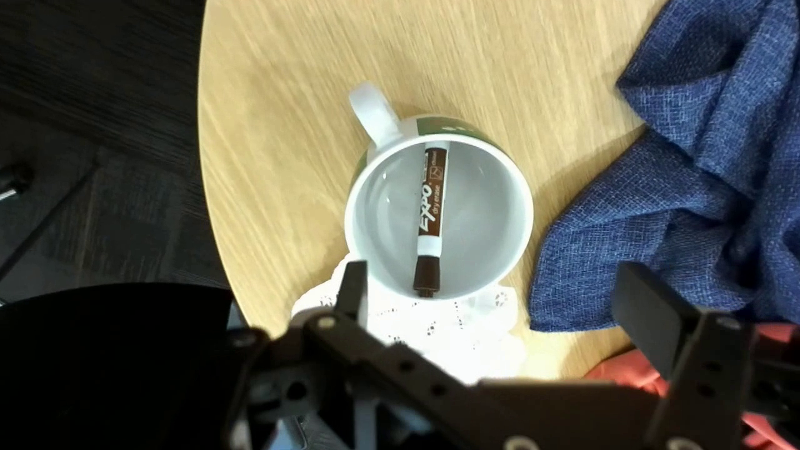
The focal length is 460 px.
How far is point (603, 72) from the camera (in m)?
0.34
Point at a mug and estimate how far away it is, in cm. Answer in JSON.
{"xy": [487, 208], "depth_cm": 34.4}
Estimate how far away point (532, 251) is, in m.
0.40
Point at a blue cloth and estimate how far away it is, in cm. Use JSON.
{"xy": [687, 210], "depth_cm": 39.2}
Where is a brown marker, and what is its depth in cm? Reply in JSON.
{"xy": [429, 236], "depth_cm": 29.3}
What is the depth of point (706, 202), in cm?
36.6
